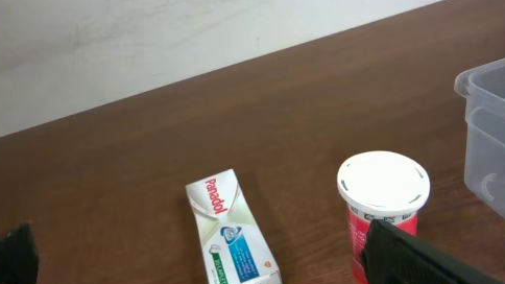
The end effector points straight at the white Panadol box at pixel (240, 264) after shifting 2.7cm to the right and 13.2cm down.
Relative to the jaws, the side-to-side position of the white cap at pixel (382, 178) is 7.7cm to the right.
Projected onto the approach axis, the distance from the fingertips to the white cap at pixel (382, 178) comes to 4.7cm.
